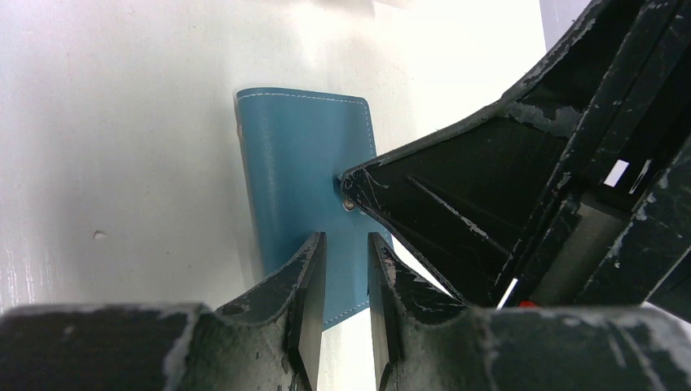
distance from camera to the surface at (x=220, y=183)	14.2 cm.
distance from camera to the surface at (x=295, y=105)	15.1 cm.
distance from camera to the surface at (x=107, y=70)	11.9 cm.
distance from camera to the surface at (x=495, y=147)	10.4 cm.
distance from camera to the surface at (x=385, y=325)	8.3 cm.
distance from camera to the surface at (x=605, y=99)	7.3 cm.
